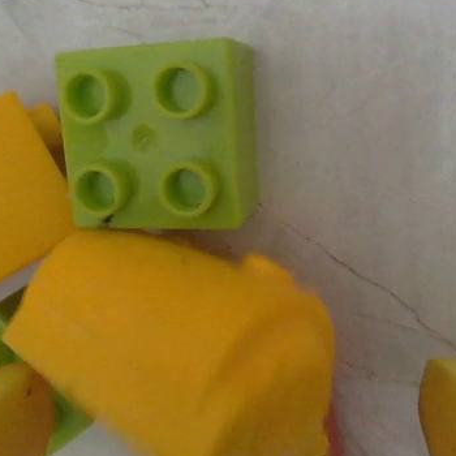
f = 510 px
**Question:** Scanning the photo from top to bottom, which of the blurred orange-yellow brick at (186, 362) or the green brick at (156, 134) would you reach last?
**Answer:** the blurred orange-yellow brick

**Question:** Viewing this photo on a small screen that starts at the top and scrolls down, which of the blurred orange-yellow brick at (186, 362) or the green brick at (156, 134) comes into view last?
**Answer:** the blurred orange-yellow brick

